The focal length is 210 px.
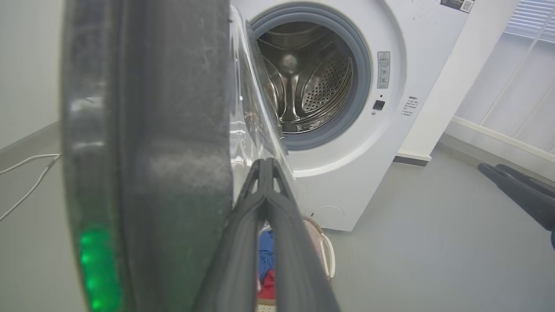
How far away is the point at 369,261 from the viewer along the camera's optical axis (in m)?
0.698

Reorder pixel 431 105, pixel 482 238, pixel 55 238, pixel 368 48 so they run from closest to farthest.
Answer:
pixel 368 48 < pixel 55 238 < pixel 482 238 < pixel 431 105

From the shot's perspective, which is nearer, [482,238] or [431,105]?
[482,238]

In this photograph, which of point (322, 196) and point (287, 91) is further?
point (287, 91)

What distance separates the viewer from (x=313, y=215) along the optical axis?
0.706 meters

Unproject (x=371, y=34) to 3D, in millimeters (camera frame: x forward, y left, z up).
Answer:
(437, -202, 245)

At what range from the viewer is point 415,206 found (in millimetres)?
972

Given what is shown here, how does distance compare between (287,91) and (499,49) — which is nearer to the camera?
(287,91)

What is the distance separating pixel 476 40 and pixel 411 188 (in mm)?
781

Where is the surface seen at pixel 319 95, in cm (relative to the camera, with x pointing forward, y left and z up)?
(87.7, -18.4, 22.7)

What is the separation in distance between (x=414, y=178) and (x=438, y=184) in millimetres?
135

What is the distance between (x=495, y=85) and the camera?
1.376m

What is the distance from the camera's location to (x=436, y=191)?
1.113m

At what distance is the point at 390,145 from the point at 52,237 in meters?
0.999

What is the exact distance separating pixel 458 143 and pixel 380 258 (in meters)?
1.438

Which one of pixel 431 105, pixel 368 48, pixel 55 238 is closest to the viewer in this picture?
pixel 368 48

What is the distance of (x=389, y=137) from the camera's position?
0.542 m

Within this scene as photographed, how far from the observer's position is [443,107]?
1129mm

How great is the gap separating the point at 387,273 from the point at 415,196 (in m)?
0.526

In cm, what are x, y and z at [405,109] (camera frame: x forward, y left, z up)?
(50.1, -31.3, 9.9)

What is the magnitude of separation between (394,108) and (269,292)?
515 mm

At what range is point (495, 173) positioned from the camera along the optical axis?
4.364 feet

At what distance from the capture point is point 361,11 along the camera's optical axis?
1.355 ft
